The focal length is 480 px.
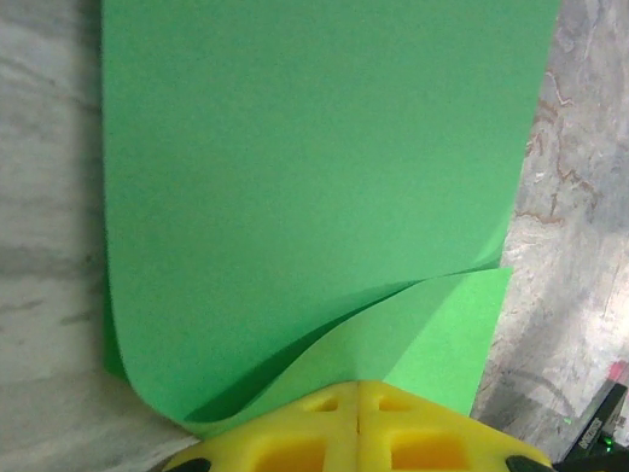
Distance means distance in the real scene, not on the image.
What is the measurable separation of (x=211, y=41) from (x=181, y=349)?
3.8 centimetres

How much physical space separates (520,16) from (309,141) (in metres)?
0.065

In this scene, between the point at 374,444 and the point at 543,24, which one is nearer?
the point at 374,444

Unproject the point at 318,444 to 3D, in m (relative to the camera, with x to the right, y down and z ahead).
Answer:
(0.001, 0.031, 0.070)

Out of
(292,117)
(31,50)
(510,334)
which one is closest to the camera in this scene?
(31,50)

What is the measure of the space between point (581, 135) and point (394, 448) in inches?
5.01

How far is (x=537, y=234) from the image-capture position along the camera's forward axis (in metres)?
0.146

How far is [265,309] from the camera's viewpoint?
7.1 centimetres

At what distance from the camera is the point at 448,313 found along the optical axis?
110 millimetres

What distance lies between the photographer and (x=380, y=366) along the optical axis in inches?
3.79

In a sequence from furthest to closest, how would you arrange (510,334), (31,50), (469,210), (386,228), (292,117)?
(510,334), (469,210), (386,228), (292,117), (31,50)

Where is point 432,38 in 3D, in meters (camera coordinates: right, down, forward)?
(0.020, -0.034, 0.080)

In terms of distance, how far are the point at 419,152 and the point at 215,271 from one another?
0.147 feet

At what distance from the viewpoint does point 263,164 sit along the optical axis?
0.063 meters

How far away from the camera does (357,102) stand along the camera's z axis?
7.2 cm

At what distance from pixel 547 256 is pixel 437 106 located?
0.324 ft

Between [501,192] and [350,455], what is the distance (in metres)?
0.078

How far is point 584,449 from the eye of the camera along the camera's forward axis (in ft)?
1.120

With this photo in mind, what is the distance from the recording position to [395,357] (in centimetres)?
9.9

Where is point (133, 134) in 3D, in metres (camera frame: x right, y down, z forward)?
(-0.019, -0.010, 0.050)

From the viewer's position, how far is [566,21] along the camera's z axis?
11.7 centimetres

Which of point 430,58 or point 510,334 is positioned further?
point 510,334
